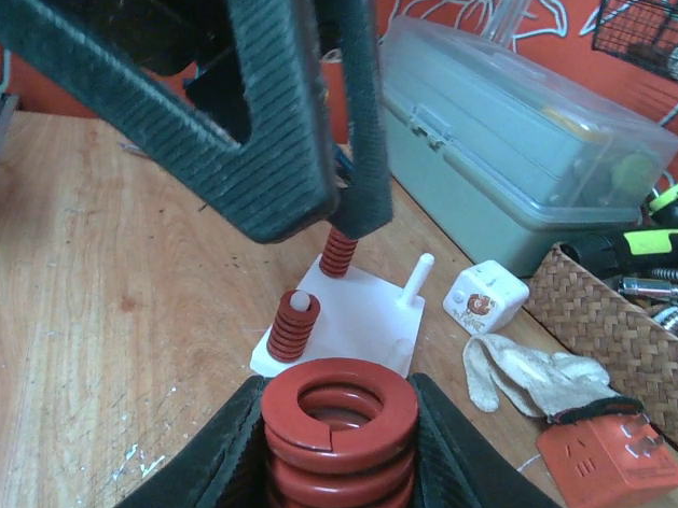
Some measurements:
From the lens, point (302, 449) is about 0.067 m away.
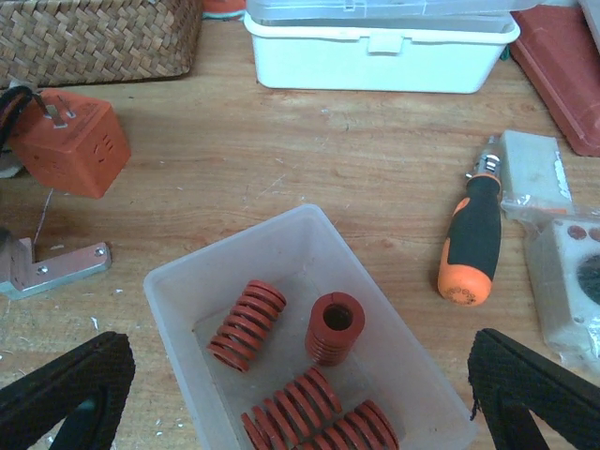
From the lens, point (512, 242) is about 0.296 m away.
